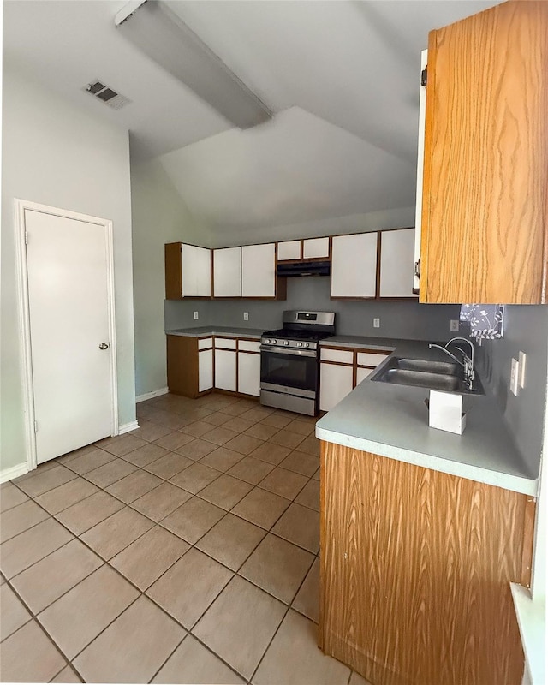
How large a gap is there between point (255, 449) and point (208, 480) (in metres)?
0.60

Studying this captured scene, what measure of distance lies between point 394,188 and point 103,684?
4195mm

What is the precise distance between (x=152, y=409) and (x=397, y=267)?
3349 millimetres

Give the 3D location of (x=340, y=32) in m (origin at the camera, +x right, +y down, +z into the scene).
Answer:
(0.35, -1.62, 1.59)

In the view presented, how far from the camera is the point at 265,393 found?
394 cm

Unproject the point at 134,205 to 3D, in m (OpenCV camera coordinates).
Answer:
(-1.76, -1.74, 3.86)

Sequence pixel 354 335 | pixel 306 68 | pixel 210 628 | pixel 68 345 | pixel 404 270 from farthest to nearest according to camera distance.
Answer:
pixel 354 335 > pixel 404 270 > pixel 68 345 > pixel 306 68 > pixel 210 628

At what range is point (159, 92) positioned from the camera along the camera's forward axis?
2525 millimetres

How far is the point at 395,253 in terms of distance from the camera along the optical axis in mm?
3307

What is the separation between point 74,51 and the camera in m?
2.09

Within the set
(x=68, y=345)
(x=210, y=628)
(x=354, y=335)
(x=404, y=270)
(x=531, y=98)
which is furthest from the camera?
(x=354, y=335)

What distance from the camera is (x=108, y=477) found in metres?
2.38

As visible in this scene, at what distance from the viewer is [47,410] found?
8.38 ft

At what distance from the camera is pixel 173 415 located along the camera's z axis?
3.65m

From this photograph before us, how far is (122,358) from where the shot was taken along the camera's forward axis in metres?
3.10

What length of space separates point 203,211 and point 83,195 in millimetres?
2157

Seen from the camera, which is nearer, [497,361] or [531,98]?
[531,98]

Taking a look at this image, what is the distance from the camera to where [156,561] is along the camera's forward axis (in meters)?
1.61

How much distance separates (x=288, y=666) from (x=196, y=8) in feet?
10.7

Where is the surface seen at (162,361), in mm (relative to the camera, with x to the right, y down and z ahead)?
(-1620, 279, 4418)

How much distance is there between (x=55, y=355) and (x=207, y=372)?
2.04 m

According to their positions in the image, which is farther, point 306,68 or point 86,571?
point 306,68

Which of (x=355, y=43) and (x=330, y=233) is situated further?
(x=330, y=233)
